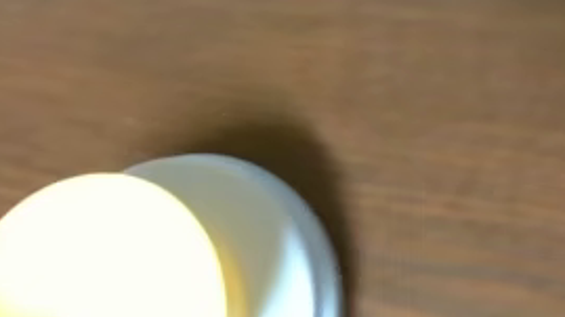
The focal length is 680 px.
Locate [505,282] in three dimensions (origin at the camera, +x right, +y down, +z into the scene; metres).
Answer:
(0.104, 0.058, 0.307)

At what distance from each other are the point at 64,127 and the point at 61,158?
1.9cm

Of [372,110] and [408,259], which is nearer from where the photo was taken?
[408,259]

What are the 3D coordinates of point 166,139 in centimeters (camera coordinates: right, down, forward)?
(-6.0, -1.0, 39.3)

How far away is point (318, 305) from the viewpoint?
30.7cm

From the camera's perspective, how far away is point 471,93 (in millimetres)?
335

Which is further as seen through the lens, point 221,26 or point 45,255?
point 221,26

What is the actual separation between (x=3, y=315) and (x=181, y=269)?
0.079 m

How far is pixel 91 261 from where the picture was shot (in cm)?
33.2

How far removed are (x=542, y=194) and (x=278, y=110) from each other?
0.146 metres

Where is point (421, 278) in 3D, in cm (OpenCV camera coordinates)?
(6.7, 5.8, 32.2)

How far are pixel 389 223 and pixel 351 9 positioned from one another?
0.120 m

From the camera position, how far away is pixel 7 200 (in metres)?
0.422

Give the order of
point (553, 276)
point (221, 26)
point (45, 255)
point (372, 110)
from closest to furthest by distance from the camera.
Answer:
point (553, 276) → point (45, 255) → point (372, 110) → point (221, 26)

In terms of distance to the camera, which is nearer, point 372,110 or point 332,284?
point 332,284

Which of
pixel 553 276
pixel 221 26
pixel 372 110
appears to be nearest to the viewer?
pixel 553 276

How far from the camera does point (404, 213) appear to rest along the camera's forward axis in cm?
33.3

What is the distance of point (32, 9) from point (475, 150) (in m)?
0.288

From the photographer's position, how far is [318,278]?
1.018 ft

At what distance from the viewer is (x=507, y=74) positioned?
33.1cm

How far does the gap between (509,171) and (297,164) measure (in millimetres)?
110

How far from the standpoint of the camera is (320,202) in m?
0.351

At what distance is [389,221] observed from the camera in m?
0.335
